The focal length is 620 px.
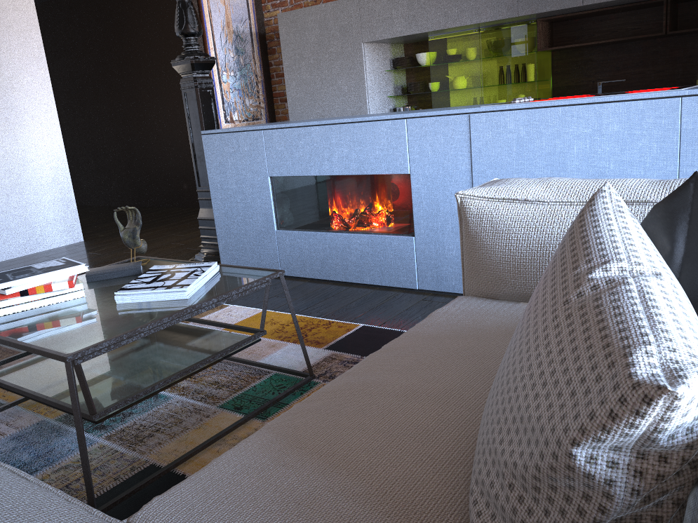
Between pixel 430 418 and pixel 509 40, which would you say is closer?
pixel 430 418

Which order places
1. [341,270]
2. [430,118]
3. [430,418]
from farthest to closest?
[341,270] → [430,118] → [430,418]

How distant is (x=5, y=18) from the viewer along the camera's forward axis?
4697 mm

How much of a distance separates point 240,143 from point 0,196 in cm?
246

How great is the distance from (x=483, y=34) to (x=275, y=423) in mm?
4765

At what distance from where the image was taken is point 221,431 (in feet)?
5.83

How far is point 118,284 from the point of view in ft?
6.66

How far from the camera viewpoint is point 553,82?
529 cm

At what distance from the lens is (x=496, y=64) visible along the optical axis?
203 inches

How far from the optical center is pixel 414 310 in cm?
274

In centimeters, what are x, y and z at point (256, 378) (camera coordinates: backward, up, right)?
(-218, -41, -32)

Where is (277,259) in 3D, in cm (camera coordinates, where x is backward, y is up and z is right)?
(-349, 1, -40)

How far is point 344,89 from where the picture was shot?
5682 millimetres

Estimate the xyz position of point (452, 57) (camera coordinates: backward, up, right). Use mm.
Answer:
(-5360, 1757, 892)

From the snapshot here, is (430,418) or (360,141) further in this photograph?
(360,141)

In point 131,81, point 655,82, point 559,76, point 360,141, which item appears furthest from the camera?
point 131,81

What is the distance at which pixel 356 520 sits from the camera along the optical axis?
2.60ft

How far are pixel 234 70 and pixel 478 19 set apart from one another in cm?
279

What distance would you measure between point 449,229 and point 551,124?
25.3 inches

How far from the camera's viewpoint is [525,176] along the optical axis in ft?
8.36

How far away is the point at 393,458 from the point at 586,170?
1841mm

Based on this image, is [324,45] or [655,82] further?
[324,45]

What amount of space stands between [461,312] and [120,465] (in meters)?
1.02
